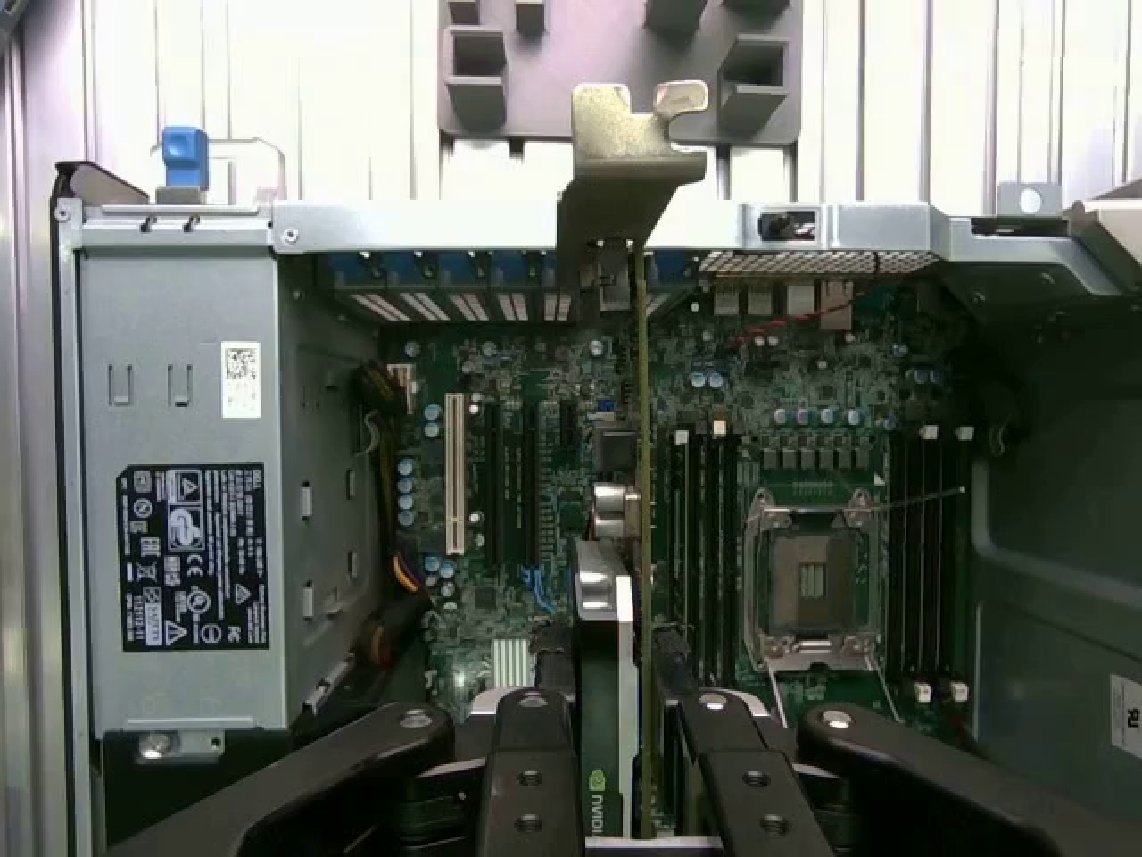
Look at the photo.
the CPU socket seen at [810, 588] grip opening ... 0.08 m.
the CPU socket seen at [810, 588] depth value ... 0.39 m.
